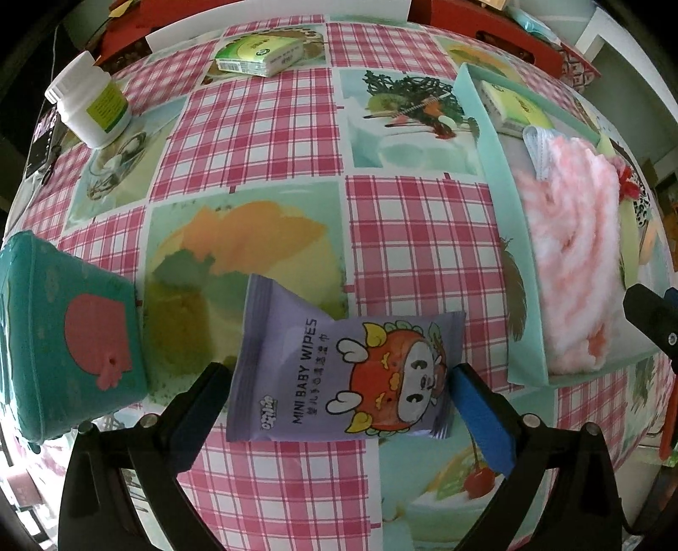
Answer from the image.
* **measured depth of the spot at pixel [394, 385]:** 89 mm
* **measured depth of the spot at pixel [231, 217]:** 122 mm
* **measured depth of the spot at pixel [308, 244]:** 119 mm
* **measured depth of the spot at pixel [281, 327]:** 87 mm
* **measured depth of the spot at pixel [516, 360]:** 100 mm
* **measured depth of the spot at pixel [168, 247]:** 118 mm
